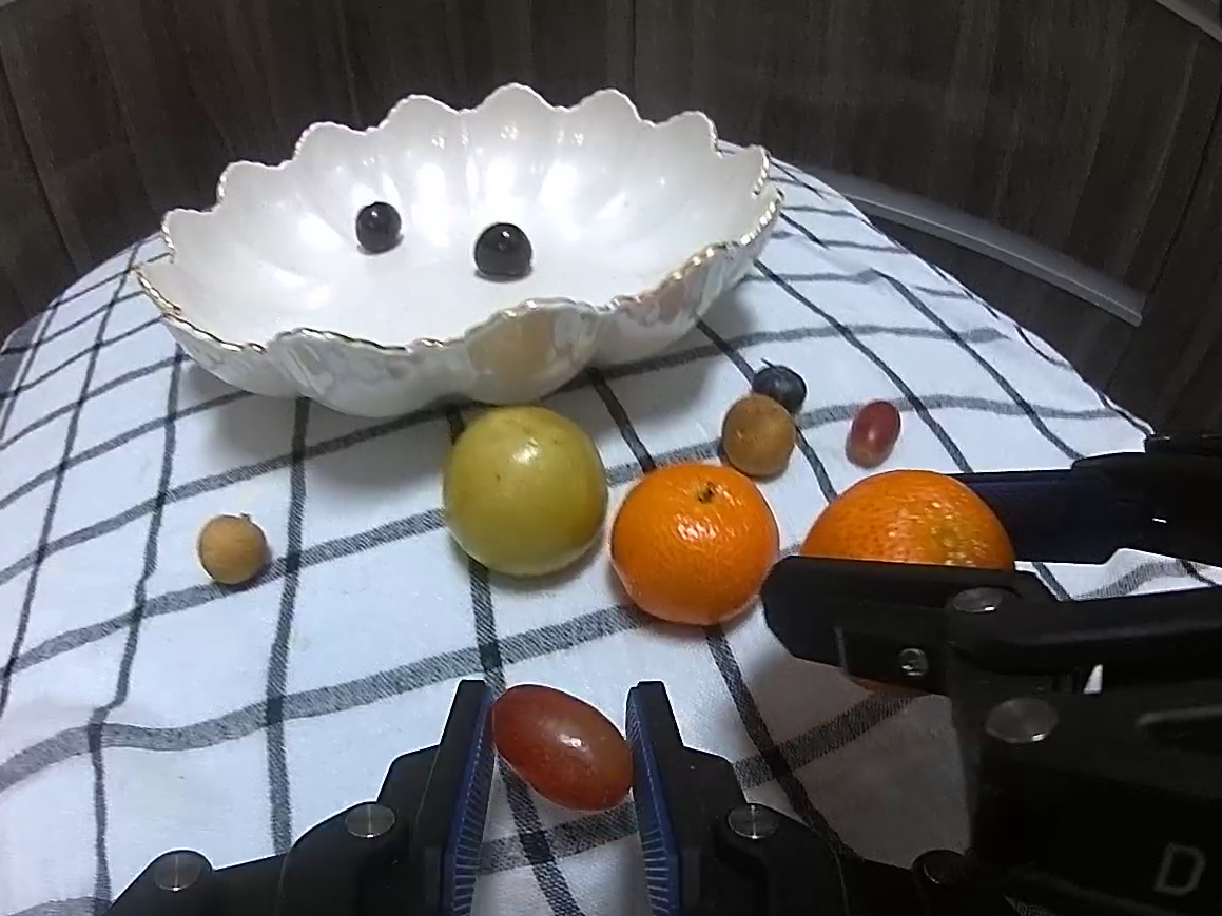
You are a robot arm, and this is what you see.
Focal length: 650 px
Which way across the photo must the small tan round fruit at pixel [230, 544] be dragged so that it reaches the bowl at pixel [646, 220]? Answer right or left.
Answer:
Right.
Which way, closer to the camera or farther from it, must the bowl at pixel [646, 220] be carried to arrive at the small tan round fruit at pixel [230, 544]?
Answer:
Closer.
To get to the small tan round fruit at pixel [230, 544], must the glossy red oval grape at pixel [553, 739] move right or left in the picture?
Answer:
Left.
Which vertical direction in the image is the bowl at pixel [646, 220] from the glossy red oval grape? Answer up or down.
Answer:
Up.
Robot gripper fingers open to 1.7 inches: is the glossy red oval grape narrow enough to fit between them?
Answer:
Yep.
